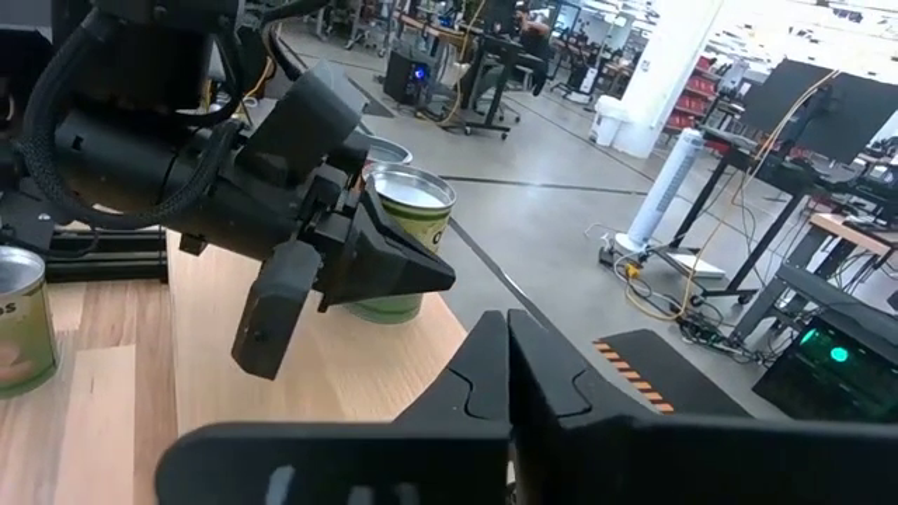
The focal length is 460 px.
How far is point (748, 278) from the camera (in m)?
3.048
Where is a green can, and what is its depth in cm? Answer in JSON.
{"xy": [416, 194], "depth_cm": 32.9}
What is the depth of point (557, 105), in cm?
580.5
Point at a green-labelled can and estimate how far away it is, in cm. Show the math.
Position in the image: (25, 324)
Endpoints: (28, 251), (28, 390)
Span in pixels = 390 - 251 = 139 px
Real span: about 11.1 cm
Depth = focal length * real span / span in pixels = 460 * 11.1 / 139 = 36.7 cm
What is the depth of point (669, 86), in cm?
497.4
